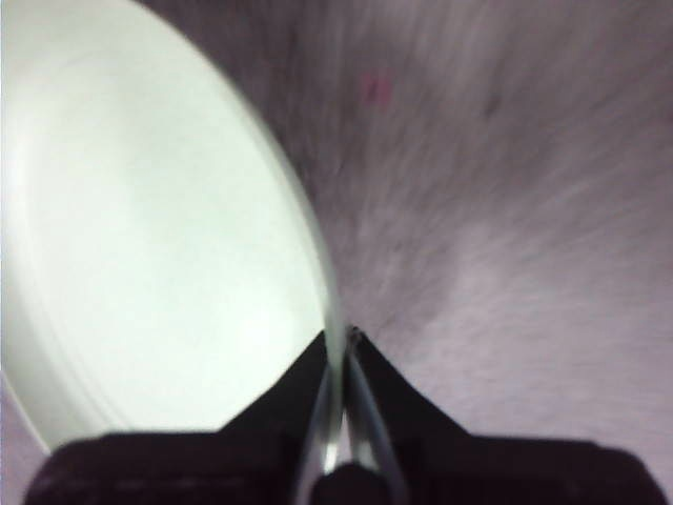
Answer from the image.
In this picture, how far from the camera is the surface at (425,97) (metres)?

Approximately 0.158 metres.

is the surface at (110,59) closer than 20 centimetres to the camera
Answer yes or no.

yes

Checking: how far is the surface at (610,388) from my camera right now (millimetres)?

About 170 millimetres from the camera.

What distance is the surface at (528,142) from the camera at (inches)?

About 6.1 inches.

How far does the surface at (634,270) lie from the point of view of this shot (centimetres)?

Roughly 15.7 centimetres from the viewpoint.

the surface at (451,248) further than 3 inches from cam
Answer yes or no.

yes

